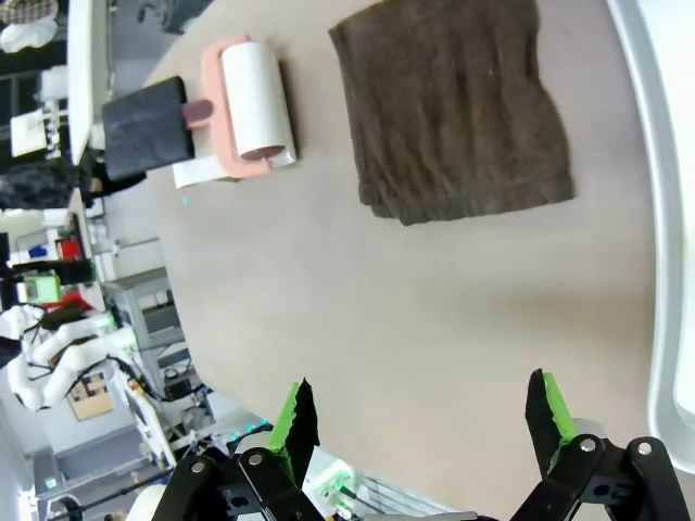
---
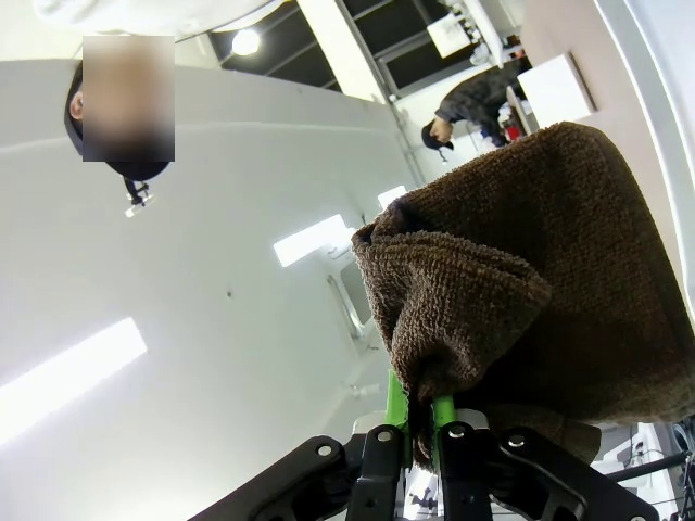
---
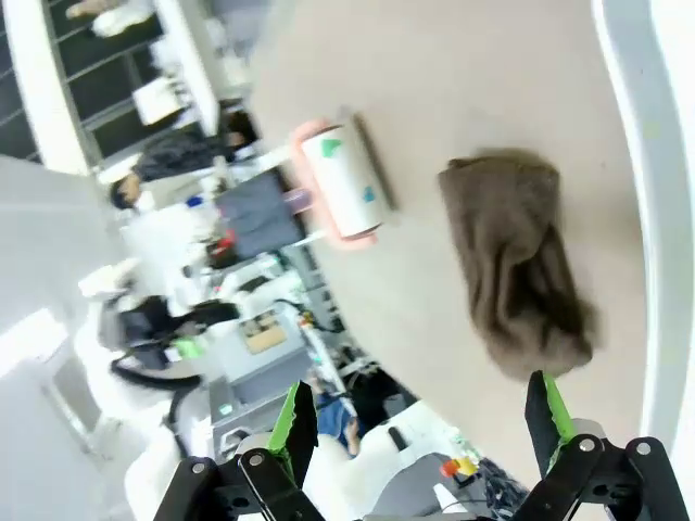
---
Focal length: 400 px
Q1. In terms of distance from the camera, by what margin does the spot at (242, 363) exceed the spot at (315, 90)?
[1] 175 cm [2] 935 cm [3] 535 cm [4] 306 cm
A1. 3

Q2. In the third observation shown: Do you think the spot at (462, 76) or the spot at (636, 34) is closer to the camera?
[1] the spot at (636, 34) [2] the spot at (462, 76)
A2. 1

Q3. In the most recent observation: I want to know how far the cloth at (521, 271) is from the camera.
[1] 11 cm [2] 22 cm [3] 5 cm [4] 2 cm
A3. 2

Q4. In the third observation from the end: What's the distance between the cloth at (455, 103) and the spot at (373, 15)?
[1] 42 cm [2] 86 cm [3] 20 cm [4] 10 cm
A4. 4

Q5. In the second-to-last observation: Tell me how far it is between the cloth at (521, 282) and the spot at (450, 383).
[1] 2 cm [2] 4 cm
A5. 2

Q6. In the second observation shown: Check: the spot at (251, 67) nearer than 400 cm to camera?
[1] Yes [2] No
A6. 2

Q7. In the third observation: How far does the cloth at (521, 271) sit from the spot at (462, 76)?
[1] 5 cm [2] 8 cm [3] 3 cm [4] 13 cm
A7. 4

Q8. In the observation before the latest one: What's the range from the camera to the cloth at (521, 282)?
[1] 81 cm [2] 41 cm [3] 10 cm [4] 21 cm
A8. 3

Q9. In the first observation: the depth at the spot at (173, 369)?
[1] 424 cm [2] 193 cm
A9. 2

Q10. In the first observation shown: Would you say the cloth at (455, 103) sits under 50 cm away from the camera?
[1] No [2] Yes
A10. 2

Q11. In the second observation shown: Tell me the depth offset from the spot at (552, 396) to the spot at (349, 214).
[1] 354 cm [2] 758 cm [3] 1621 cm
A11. 1

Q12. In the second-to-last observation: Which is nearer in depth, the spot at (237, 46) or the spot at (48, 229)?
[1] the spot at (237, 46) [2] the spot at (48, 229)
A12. 2

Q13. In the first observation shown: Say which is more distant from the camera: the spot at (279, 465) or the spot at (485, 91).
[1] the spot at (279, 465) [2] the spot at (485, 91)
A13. 2

